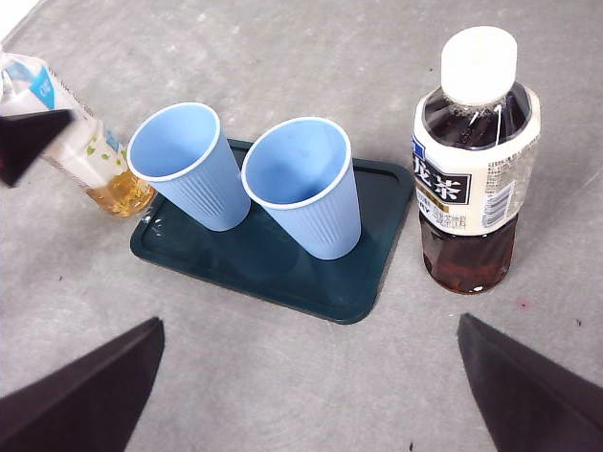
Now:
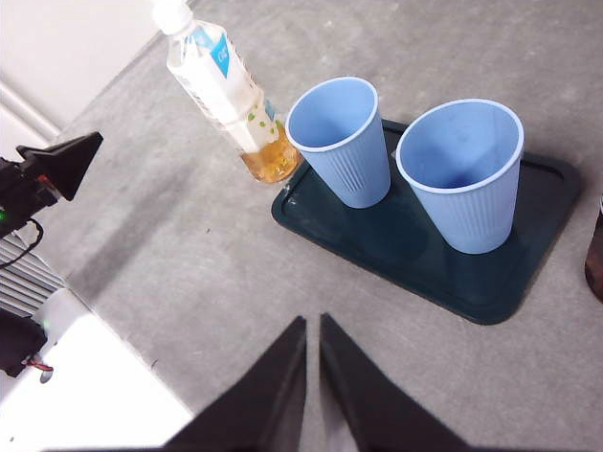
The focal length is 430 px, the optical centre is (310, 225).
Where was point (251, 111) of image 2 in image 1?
[89, 145]
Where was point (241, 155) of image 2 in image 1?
[87, 192]
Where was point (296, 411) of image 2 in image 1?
on the gripper
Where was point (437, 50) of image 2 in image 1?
[280, 70]
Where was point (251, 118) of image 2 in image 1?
[90, 151]
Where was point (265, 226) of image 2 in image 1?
[125, 263]
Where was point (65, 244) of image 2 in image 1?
out of view
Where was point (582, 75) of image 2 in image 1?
[403, 86]
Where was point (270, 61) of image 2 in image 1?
[114, 89]
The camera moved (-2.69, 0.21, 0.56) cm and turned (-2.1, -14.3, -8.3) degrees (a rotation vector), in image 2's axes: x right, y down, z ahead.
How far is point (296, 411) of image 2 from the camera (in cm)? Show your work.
Same point in image 1: it moves with the camera, so can't triangulate
Depth by eye ≈ 9.7 cm
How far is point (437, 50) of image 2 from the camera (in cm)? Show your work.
Same point in image 1: (280, 70)
Lens distortion: small
Without the rotation = (280, 70) rotated by (2.1, 14.3, 8.3) degrees = (413, 54)
Parallax in x = 413 - 437 = -24 px
Pixels from centre = 413 - 310 = 103 px
Depth = (focal length × move right - pixels from centre × move ahead) / parallax = (430 × (-2.69) - 103 × 0.56) / (-24) = (-1156.7 - 57.68) / (-24) = -1214.38 / (-24) = 50.6 cm
